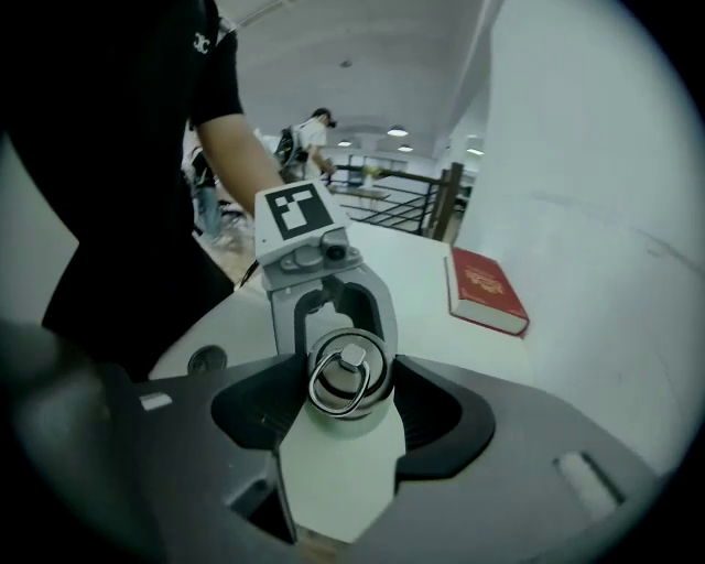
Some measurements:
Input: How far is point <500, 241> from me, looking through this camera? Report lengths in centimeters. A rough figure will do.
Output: Point <500, 241> sits about 41 cm away.
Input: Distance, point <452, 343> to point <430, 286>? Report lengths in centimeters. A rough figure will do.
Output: That's roughly 15 cm.
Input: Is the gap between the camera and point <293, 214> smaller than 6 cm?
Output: no
